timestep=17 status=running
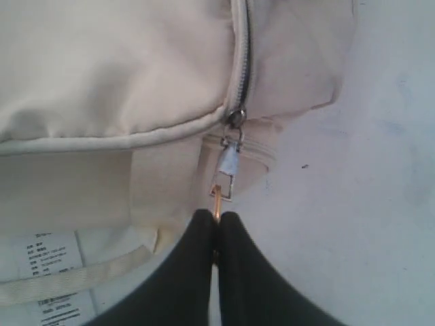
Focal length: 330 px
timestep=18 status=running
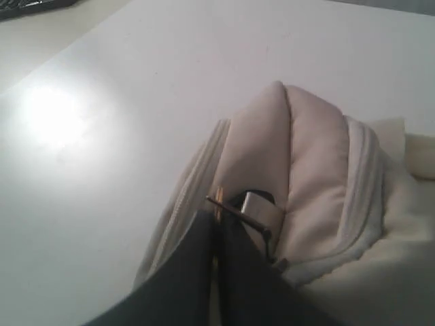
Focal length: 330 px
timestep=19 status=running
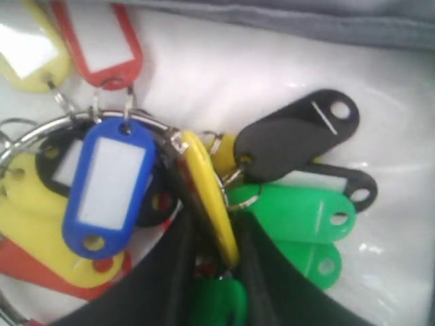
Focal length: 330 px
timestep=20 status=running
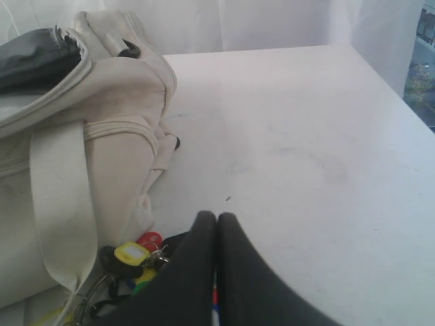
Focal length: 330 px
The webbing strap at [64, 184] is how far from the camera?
25 centimeters
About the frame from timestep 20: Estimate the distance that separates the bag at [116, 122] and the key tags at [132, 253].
11 centimeters
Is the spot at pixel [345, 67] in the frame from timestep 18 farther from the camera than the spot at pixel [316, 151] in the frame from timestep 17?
yes
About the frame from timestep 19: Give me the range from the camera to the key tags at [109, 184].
10 centimeters
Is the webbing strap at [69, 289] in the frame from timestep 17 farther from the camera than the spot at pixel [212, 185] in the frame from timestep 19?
yes
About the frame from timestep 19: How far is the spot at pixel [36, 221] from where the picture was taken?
11 centimeters
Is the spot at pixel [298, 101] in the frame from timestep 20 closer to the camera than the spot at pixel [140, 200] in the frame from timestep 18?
no
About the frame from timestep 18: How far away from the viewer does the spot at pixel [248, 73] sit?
48 centimeters
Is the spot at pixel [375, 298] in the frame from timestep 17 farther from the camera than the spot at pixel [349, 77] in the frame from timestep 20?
no
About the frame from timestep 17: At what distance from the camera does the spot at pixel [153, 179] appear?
20 centimeters
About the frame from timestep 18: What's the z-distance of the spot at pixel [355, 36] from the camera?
45 centimeters
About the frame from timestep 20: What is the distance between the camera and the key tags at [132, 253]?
27 centimeters
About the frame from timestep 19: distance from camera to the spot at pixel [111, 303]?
6 centimeters
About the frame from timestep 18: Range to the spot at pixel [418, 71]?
38 centimeters
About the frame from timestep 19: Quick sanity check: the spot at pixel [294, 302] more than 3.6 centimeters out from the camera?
yes
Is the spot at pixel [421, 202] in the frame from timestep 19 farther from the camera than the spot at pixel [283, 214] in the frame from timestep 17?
no
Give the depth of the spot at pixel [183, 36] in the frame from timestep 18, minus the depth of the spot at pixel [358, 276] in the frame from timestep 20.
34 centimeters
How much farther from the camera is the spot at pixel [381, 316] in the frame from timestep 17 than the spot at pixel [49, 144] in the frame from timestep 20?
6 centimeters
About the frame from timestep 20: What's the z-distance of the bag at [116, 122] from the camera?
28 centimeters
